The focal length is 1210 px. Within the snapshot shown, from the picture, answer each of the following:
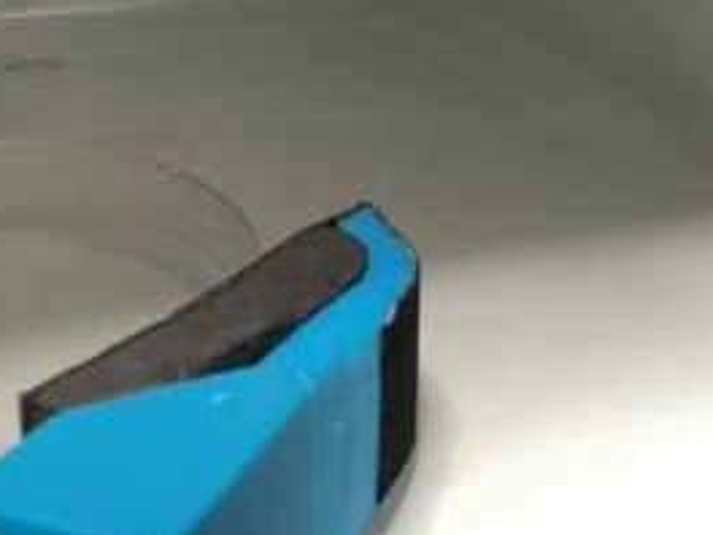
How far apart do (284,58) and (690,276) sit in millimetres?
135

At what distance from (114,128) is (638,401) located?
14.1 cm

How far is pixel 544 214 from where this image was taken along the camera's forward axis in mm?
253

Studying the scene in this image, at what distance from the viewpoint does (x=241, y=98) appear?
30.0 cm

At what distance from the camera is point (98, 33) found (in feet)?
1.103

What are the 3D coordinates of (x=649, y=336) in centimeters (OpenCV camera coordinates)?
(5.1, 1.2, 21.7)

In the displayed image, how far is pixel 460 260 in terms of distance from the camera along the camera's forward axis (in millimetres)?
236

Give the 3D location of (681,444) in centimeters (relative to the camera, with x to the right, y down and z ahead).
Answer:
(5.0, 2.7, 19.3)

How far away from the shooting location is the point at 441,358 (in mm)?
209

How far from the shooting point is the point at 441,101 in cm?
30.0

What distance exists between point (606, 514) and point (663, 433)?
0.022 metres

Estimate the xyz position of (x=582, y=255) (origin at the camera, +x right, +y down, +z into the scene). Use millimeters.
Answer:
(44, -3, 239)

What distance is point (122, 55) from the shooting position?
0.323 meters

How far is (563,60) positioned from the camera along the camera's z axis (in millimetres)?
321

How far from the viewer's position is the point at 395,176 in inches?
10.48
